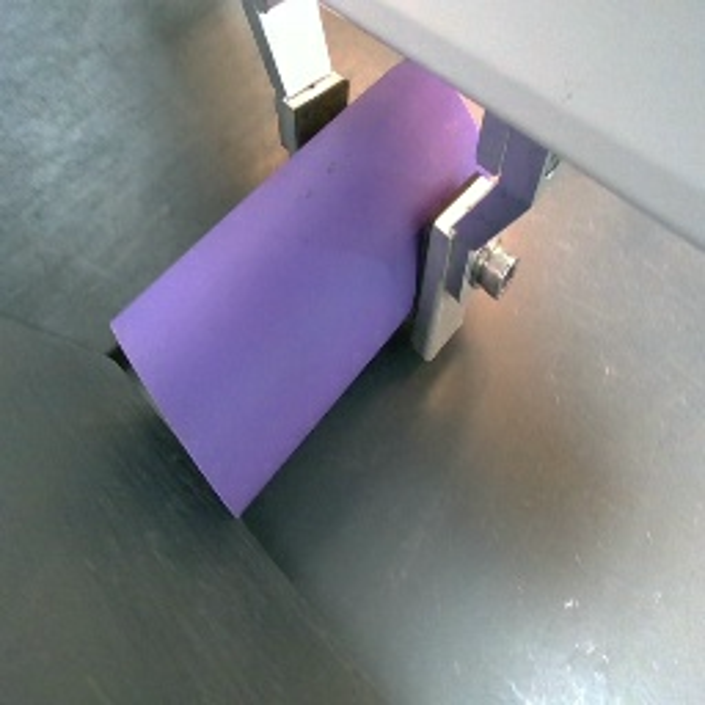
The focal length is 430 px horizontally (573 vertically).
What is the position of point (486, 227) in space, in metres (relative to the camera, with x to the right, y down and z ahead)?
(0.037, -0.025, 0.113)

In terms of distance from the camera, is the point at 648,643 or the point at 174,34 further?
the point at 174,34

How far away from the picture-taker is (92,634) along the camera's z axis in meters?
0.072

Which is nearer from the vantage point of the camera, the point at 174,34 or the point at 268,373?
the point at 268,373

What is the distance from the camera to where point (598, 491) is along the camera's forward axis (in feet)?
0.390

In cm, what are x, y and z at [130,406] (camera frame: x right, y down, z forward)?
(-6.5, 1.2, 13.0)

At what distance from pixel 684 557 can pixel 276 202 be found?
128mm

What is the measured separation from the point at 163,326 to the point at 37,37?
0.099 metres

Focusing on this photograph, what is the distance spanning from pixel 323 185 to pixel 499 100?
64 mm

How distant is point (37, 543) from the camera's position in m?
0.079

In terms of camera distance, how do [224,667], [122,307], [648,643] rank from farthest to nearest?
[122,307] → [648,643] → [224,667]

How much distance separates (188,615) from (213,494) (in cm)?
3.5

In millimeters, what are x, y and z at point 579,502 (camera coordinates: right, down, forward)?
(65, 30, 118)

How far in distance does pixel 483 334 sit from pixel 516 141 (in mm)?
56

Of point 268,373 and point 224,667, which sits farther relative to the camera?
point 268,373

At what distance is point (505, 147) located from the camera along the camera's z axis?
0.104m

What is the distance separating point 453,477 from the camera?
12.5cm

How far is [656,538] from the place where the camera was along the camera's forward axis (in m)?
0.112

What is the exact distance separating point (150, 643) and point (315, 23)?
0.140 m

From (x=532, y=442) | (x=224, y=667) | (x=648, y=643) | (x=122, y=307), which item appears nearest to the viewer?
(x=224, y=667)

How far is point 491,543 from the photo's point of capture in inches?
4.52

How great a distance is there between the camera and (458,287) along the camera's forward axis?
0.122m

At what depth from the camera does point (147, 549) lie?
0.092m
